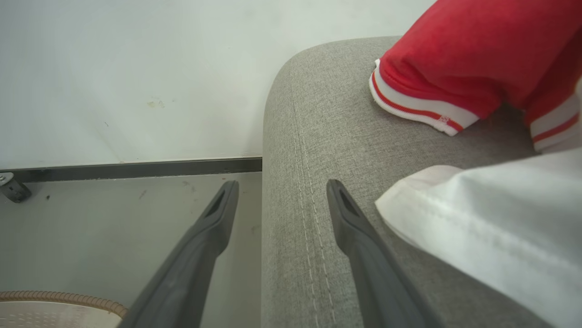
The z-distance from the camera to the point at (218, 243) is 3.3 inches.
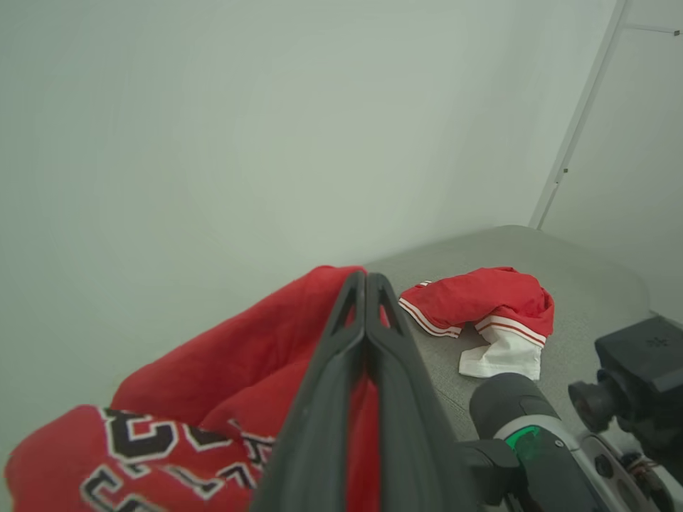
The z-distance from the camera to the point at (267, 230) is 23.5 inches.
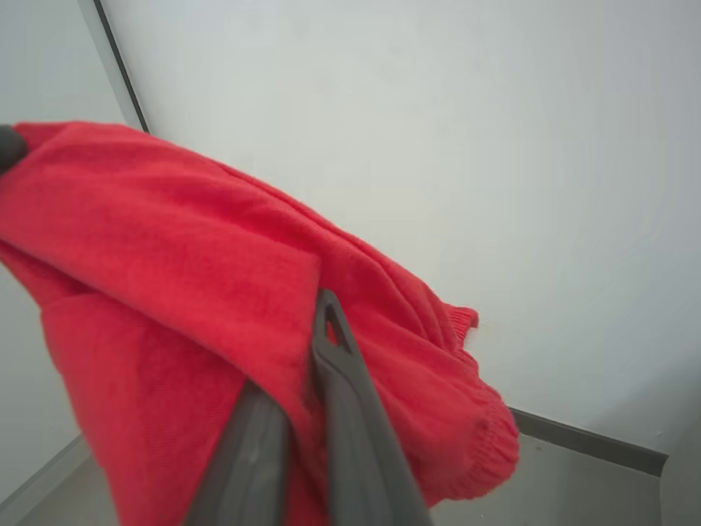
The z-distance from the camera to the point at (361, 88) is 19.0 inches.
